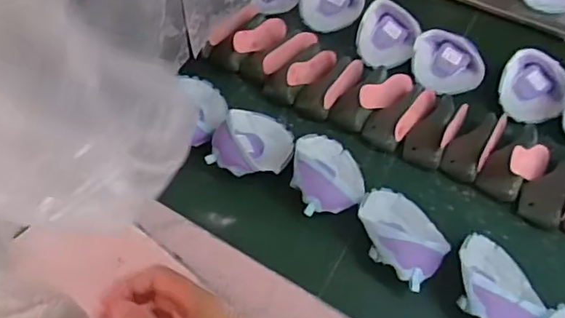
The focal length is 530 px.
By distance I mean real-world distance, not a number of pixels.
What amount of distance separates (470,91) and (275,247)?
50.4 centimetres

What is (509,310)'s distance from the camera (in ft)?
2.453

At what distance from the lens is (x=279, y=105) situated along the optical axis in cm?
97.9

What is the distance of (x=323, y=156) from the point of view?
889 mm

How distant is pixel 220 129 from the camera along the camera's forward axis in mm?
866

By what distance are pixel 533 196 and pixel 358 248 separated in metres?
0.309

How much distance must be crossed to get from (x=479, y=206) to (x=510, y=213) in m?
0.047

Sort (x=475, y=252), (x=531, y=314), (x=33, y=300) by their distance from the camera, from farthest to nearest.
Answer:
(x=475, y=252)
(x=531, y=314)
(x=33, y=300)

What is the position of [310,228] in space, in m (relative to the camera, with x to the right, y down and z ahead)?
(0.042, 0.108, 0.835)

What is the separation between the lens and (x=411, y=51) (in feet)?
3.470

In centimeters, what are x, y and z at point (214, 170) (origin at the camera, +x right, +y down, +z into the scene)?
(-11.3, 1.9, 86.3)

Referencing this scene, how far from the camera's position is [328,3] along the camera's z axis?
112.8 centimetres

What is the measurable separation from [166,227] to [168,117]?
14.72 inches

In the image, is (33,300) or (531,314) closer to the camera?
(33,300)

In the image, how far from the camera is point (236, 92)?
1.018m

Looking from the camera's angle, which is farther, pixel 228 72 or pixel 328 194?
pixel 228 72

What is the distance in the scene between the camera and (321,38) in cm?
108.6

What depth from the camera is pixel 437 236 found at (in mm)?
853

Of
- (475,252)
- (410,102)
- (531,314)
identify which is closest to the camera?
(531,314)

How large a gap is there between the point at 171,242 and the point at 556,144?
68.2cm

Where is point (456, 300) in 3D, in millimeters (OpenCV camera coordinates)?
(245, 198, 777)

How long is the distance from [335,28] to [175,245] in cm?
58.7
